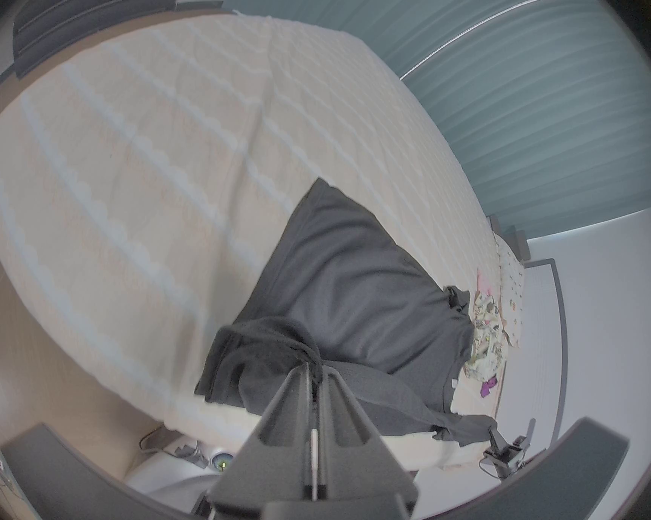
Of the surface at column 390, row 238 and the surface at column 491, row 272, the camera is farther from the surface at column 491, row 272.
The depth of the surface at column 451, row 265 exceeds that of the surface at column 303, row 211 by 269 mm.
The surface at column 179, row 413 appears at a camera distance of 114 mm.
